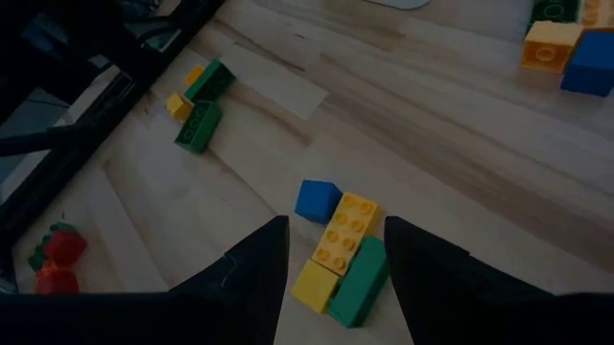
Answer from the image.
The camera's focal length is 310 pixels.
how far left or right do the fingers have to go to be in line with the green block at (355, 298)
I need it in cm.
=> right by 2.1 cm
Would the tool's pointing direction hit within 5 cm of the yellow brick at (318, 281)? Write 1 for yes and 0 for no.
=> 0
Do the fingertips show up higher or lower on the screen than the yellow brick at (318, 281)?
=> higher
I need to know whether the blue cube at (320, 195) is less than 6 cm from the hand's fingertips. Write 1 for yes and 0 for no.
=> 0
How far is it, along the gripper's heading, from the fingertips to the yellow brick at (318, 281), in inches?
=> 3.7 in
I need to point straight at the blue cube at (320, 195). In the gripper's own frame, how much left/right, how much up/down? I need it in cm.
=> left by 0.2 cm; down by 5.3 cm
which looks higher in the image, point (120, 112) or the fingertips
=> point (120, 112)
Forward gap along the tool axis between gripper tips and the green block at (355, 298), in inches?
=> 3.0 in
